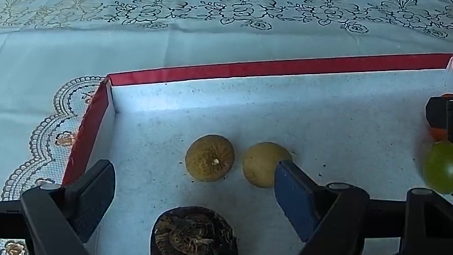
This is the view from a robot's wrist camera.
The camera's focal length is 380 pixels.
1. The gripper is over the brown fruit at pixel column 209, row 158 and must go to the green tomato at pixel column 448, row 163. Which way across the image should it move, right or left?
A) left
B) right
B
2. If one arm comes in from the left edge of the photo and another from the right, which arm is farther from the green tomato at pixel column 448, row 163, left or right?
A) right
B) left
B
